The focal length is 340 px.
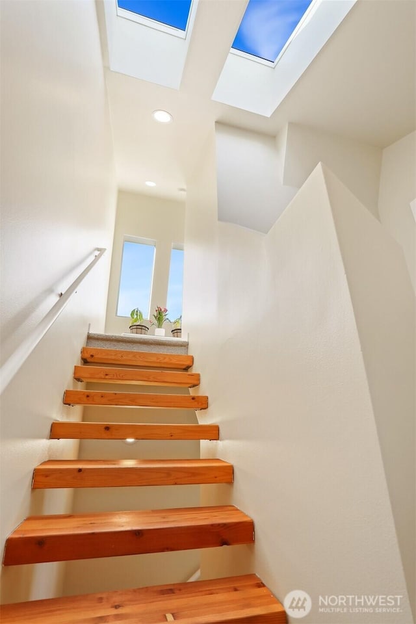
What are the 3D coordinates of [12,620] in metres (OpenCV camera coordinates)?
(-0.55, 0.86, 0.95)

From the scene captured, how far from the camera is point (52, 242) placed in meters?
1.50

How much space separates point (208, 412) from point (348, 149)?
243cm

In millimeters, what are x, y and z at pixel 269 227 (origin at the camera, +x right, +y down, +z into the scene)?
(466, -639, 2570)

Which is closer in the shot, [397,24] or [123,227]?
[397,24]

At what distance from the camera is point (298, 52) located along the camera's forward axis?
2396mm

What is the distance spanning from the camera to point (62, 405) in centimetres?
196

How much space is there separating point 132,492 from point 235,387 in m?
1.91

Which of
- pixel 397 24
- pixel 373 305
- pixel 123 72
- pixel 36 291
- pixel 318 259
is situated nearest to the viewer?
pixel 373 305

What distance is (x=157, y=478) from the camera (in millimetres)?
1516

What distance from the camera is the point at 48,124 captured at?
4.41ft

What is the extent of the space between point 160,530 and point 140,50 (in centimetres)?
314

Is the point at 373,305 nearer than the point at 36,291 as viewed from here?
Yes

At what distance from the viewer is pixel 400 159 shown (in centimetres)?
272

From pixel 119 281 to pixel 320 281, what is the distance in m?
3.70

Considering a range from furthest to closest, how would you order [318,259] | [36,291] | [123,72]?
[123,72] > [36,291] > [318,259]

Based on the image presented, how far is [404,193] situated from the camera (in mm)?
2545

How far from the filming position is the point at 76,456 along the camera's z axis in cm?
285

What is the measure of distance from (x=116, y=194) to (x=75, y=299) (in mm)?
2398

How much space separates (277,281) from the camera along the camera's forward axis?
1.44m

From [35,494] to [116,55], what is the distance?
292 cm

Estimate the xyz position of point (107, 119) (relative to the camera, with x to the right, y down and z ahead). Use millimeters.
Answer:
(-844, -1620, 2846)

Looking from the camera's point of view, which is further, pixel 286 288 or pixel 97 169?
pixel 97 169
